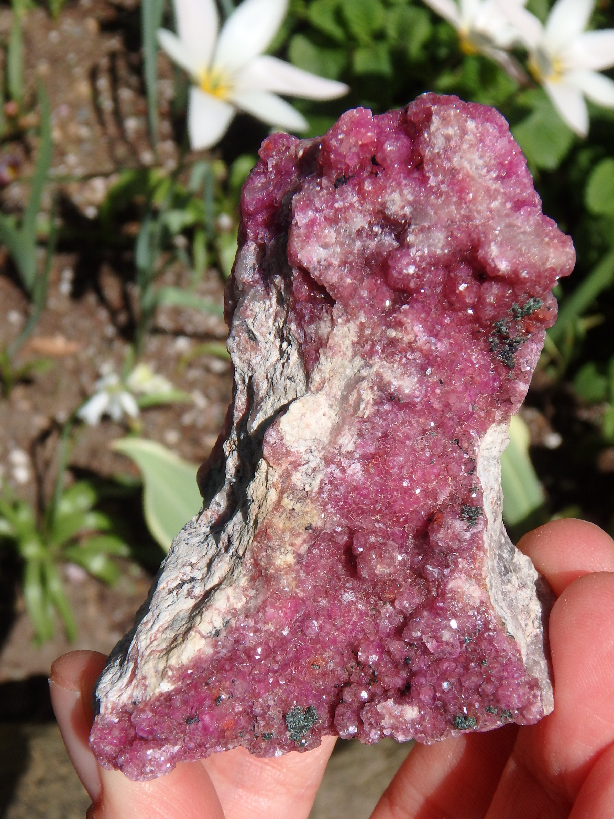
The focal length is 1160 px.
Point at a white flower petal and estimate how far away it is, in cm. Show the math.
Pixel: (287, 80)
Opposite edges: (241, 72), (347, 92)
Span in the image = √((347 - 241)² + (92 - 72)²) = 108 px
Real span ≈ 3.5 cm
Distance from the camera = focal length · real span / span in the image = 1160 · 3.5 / 108 = 37.6 cm
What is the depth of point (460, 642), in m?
0.27
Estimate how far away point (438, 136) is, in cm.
25.3
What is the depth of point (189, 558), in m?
0.28
